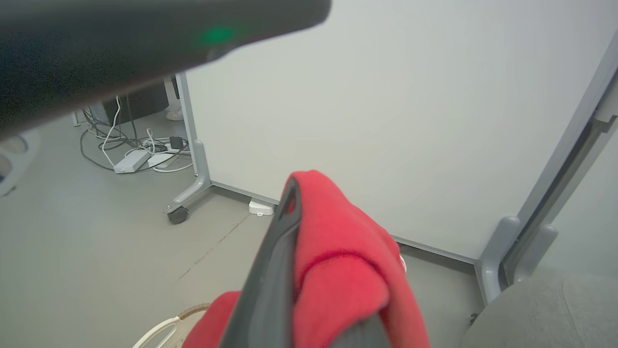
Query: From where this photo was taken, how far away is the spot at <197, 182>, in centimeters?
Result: Roughly 89.4 centimeters from the viewpoint.
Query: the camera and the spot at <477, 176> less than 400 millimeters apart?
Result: No.
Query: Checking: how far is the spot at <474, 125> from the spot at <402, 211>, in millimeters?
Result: Looks like 280 millimeters.
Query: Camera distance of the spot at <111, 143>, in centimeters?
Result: The spot at <111, 143> sits about 135.9 centimeters away.
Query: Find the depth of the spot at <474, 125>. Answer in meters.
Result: It's roughly 0.495 meters from the lens.
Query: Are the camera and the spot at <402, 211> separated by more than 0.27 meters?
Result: Yes.
